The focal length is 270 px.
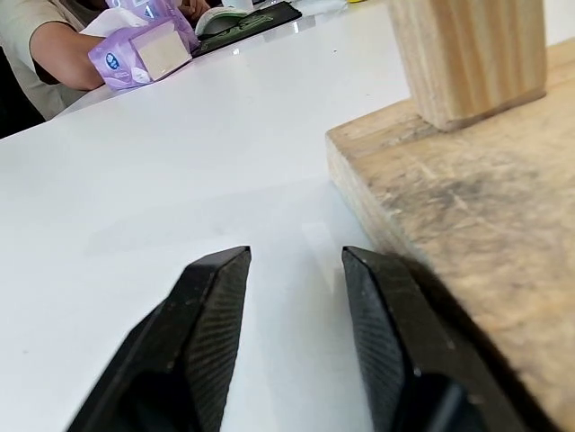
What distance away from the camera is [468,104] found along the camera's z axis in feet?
0.319

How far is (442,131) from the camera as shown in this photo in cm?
10.5

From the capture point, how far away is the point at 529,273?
62 mm

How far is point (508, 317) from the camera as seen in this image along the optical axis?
5.9 centimetres

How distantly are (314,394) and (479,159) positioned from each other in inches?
3.53

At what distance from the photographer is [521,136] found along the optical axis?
0.293 feet

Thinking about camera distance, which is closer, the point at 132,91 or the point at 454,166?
the point at 454,166

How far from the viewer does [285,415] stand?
0.079 meters

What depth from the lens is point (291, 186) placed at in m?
0.147

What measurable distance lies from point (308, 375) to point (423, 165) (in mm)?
79

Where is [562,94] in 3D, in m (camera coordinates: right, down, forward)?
(0.099, -0.051, 0.097)

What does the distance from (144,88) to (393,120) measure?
1.371 feet

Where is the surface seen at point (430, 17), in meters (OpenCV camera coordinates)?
(0.042, -0.066, 0.083)

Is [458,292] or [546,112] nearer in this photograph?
[458,292]

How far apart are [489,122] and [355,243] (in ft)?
0.214

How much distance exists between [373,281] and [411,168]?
0.049 metres

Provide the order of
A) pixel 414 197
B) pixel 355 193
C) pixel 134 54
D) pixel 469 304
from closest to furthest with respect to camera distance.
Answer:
pixel 469 304 < pixel 414 197 < pixel 355 193 < pixel 134 54

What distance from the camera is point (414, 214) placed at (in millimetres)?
81

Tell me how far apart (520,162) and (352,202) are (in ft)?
0.194

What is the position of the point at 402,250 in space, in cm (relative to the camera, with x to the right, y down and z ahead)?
(3.3, 0.5, 8.2)

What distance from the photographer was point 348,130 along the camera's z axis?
0.132 metres

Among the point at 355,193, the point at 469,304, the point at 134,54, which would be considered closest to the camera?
the point at 469,304

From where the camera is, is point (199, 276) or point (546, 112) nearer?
point (199, 276)
